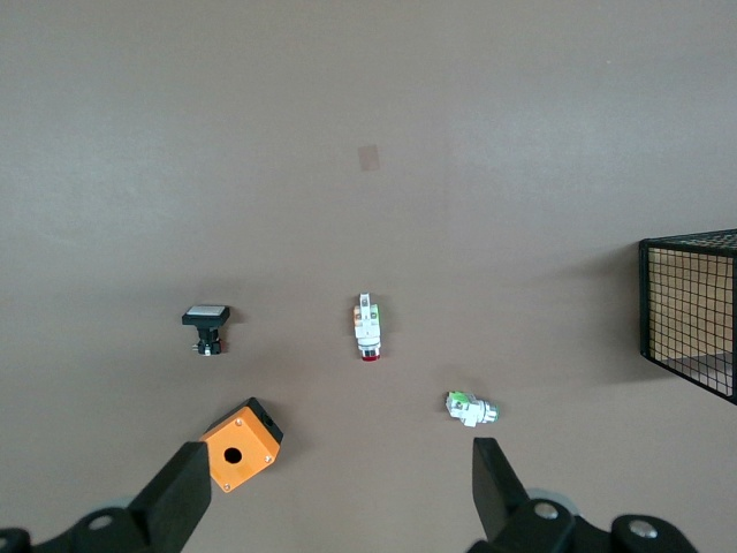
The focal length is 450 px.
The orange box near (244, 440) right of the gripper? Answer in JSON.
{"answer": false}

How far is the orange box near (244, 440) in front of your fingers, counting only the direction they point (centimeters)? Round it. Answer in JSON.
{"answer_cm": 36}

